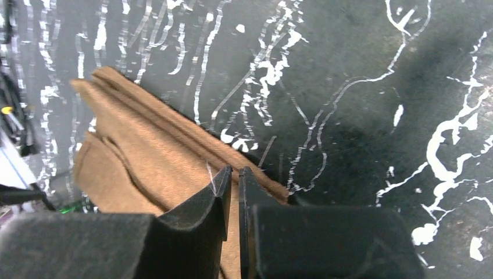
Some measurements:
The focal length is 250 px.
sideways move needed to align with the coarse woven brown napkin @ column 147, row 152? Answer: Left 0.080 meters
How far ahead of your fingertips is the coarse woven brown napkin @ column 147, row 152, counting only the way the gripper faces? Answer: About 0.055 meters
